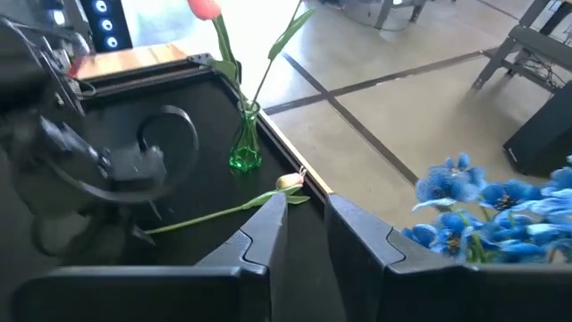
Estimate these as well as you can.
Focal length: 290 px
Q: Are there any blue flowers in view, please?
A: Yes, there are.
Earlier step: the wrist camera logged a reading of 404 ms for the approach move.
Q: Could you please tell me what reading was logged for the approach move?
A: 404 ms
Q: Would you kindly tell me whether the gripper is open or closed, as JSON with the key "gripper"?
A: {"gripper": "open"}
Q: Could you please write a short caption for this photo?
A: A gripper reaches over a black surface with a flower lying on it, while other flowers stand nearby.
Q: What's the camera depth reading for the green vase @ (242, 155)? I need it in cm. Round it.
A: 52 cm
